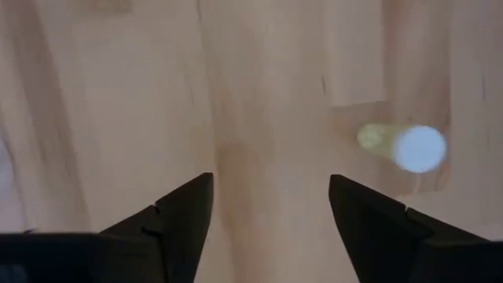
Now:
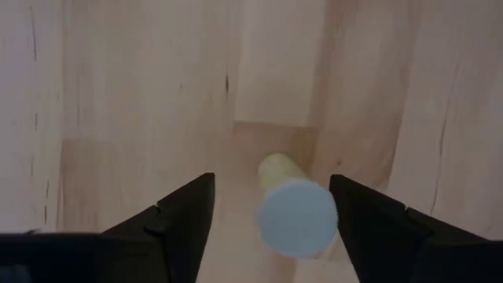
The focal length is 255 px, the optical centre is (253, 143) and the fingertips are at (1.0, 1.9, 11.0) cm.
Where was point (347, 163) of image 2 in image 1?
[416, 118]
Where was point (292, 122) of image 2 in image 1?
[372, 98]
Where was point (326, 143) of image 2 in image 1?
[399, 107]
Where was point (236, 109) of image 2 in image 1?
[332, 99]
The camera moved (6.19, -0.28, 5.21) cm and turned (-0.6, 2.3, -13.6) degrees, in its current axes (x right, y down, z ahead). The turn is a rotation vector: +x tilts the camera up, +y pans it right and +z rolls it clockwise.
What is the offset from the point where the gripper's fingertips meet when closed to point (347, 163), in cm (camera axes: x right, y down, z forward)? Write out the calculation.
In image 1: (416, 118)
Lens distortion: small
Without the rotation = (416, 118) rotated by (0.6, -2.3, 13.6) degrees = (404, 153)
Parallax in x = 404 − 347 = 57 px
Pixels from centre = 404 − 253 = 151 px
Depth = (focal length × move right − pixels from centre × move ahead) / parallax = (255 × 6.19 − 151 × 5.21) / 57 = (1578.45 − 786.71) / 57 = 791.74 / 57 = 13.9 cm
Right of the camera = (x − centre x) × depth / focal length = (347 − 253) × 13.9 / 255 = 5.1 cm
Down from the camera = (y − centre y) × depth / focal length = (163 − 143) × 13.9 / 255 = 1.1 cm
From the fingertips = (right, down, depth) − fingertips = (5.1, 1.1, 13.9) − (1.0, 1.9, 11.0) = (4.1, -0.8, 2.9) cm
Between the fingers? no
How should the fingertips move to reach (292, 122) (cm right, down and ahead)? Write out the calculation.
In image 1: (372, 98)
Lens distortion: small
Without the rotation = (372, 98) rotated by (0.6, -2.3, 13.6) degrees = (367, 124)
Parallax in x = 367 − 292 = 75 px
Pixels from centre = 367 − 253 = 114 px
Depth = (focal length × move right − pixels from centre × move ahead) / parallax = (255 × 6.19 − 114 × 5.21) / 75 = (1578.45 − 593.94) / 75 = 984.51 / 75 = 13.1 cm
Right of the camera = (x − centre x) × depth / focal length = (292 − 253) × 13.1 / 255 = 2.0 cm
Down from the camera = (y − centre y) × depth / focal length = (122 − 143) × 13.1 / 255 = -1.1 cm
From the fingertips = (right, down, depth) − fingertips = (2.0, -1.1, 13.1) − (1.0, 1.9, 11.0) = (1.0, -3.0, 2.1) cm
Between the fingers? no
